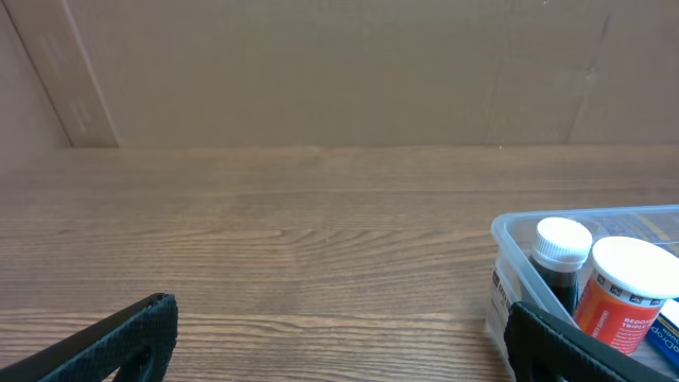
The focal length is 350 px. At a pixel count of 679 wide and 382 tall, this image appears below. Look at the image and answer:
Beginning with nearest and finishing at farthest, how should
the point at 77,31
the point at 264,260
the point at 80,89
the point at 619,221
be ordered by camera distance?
the point at 619,221 < the point at 264,260 < the point at 77,31 < the point at 80,89

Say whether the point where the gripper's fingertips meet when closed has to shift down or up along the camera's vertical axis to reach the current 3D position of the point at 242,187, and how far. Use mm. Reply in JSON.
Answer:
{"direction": "up", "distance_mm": 41}

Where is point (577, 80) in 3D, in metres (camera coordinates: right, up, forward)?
(0.380, 0.180, 0.548)

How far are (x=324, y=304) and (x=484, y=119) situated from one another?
0.44 m

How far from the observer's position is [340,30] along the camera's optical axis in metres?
0.52

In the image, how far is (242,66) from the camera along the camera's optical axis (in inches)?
21.48

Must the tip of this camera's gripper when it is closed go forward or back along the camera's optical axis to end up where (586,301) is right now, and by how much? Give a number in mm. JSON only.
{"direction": "forward", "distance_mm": 70}

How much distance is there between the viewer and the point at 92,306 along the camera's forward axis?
0.31 m

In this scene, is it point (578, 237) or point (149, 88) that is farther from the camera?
point (149, 88)

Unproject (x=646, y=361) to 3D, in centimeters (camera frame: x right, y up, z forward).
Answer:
(22.8, -12.6, 25.4)

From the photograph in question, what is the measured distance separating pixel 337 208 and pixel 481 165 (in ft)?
0.83

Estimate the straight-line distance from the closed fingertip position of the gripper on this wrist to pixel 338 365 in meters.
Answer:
0.19

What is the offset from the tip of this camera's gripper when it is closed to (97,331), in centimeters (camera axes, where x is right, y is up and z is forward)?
(-4.8, 0.5, -2.6)

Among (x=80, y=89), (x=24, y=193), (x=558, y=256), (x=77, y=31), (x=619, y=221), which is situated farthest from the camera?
(x=80, y=89)

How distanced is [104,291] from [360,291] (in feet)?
0.80

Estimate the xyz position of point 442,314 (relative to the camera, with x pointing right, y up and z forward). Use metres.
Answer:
(0.088, -0.105, 0.295)

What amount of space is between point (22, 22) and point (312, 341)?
646mm

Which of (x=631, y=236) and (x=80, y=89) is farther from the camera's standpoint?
(x=80, y=89)

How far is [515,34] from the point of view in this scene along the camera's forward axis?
0.52m

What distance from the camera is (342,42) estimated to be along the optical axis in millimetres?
525

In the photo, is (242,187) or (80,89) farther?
(80,89)

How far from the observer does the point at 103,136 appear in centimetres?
61.5

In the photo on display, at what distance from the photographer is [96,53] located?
54.1 cm

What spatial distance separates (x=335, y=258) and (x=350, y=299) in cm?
5.8

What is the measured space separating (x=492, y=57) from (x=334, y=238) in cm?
38.6

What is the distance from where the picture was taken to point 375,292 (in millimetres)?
318

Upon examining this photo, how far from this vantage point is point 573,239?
0.20 m
